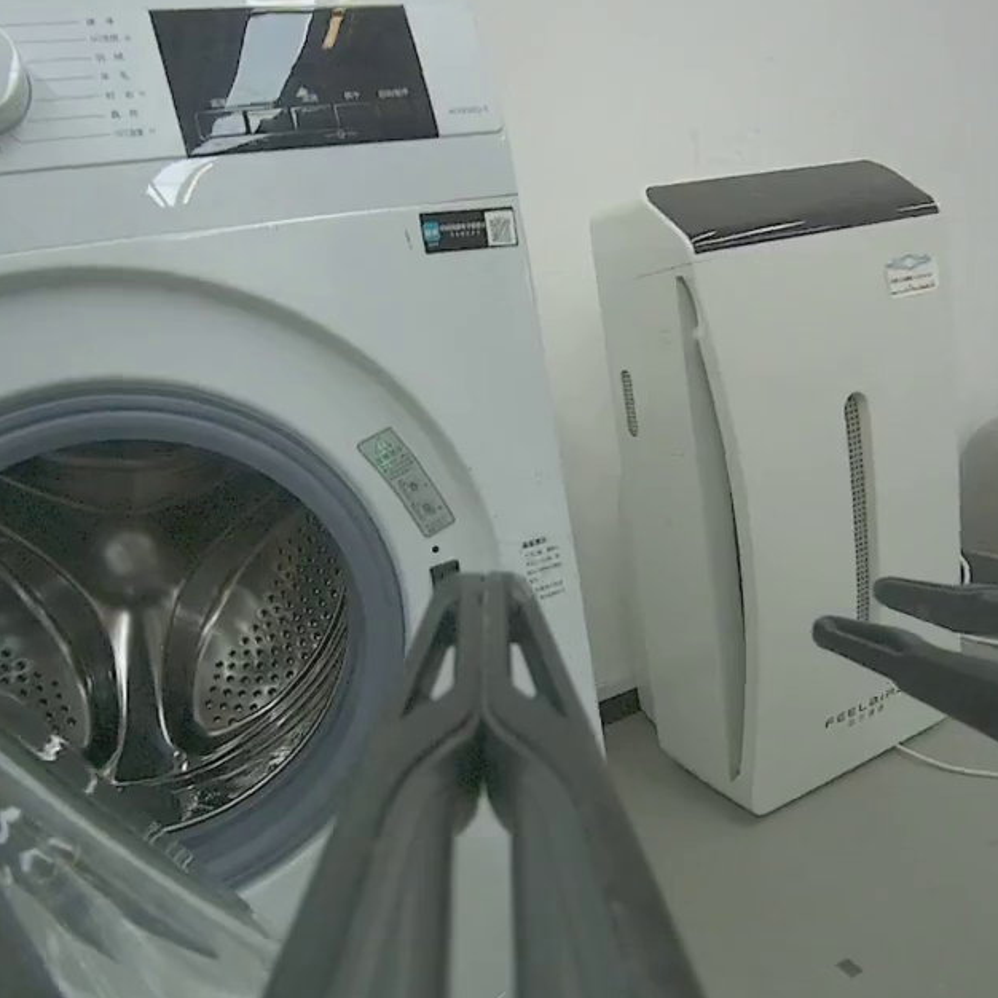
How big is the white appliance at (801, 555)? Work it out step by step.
Physical size ≈ 74.2 cm
Edge pixels: (760, 173), (826, 782)
Size in pixels = √((826 - 760)² + (782 - 173)²) = 613 px
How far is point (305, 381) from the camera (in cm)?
47.9
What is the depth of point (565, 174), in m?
1.034
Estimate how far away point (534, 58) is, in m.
0.985
